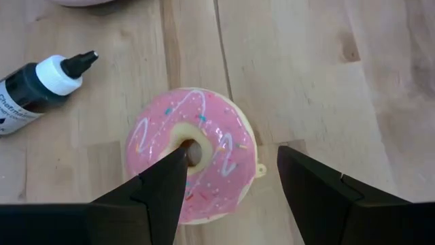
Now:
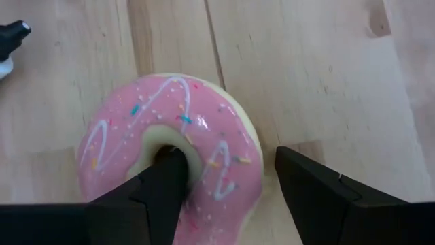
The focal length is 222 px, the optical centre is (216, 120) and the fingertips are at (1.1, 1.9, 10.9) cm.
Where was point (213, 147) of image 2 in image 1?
[221, 137]
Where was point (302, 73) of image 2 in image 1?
[291, 88]
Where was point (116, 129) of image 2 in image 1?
[154, 124]
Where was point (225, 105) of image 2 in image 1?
[229, 109]
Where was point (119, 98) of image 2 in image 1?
[158, 103]
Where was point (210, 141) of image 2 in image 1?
[219, 133]
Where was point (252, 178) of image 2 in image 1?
[248, 159]
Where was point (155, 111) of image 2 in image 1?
[181, 113]
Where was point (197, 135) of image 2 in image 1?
[210, 129]
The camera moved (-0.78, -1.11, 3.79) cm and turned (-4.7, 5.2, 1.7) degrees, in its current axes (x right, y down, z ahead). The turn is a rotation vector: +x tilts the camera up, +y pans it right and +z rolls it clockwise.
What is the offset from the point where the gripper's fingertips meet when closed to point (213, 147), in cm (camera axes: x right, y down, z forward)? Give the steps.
Match in image 1: (221, 137)
Lens distortion: small
With the camera's turn undone = (221, 137) rotated by (4.7, -5.2, -1.7) degrees = (201, 119)
Shift in y = 119 − 147 = -28 px
Pixels from centre = 119 − 120 = -1 px
Depth = (focal length × move down − pixels from centre × move ahead) ÷ shift = (222 × (-1.11) − (-1) × 3.79) ÷ (-28) = (-246.42 − (-3.79)) ÷ (-28) = -242.63 ÷ (-28) = 8.7 cm
Right of the camera = (x − centre x) × depth ÷ focal length = (213 − 216) × 8.7 ÷ 222 = -0.1 cm
Down from the camera = (y − centre y) × depth ÷ focal length = (147 − 120) × 8.7 ÷ 222 = 1.1 cm
From the fingertips = (right, down, depth) − fingertips = (-0.1, 1.1, 8.7) − (1.1, 1.9, 10.9) = (-1.2, -0.8, -2.2) cm
If I closed now, would that point be between the fingertips? maybe
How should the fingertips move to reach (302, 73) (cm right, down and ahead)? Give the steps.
Match in image 1: (291, 88)
Lens distortion: small
With the camera's turn undone = (291, 88) rotated by (4.7, -5.2, -1.7) degrees = (269, 68)
Shift in x = 269 − 302 = -33 px
Pixels from centre = 269 − 216 = 53 px
Depth = (focal length × move right − pixels from centre × move ahead) ÷ shift = (222 × (-0.78) − 53 × 3.79) ÷ (-33) = (-173.16 − 200.87) ÷ (-33) = -374.03 ÷ (-33) = 11.3 cm
Right of the camera = (x − centre x) × depth ÷ focal length = (302 − 216) × 11.3 ÷ 222 = 4.4 cm
Down from the camera = (y − centre y) × depth ÷ focal length = (73 − 120) × 11.3 ÷ 222 = -2.4 cm
From the fingertips = (right, down, depth) − fingertips = (4.4, -2.4, 11.3) − (1.1, 1.9, 10.9) = (3.3, -4.3, 0.4) cm
If I closed now, would that point be between the fingertips? no
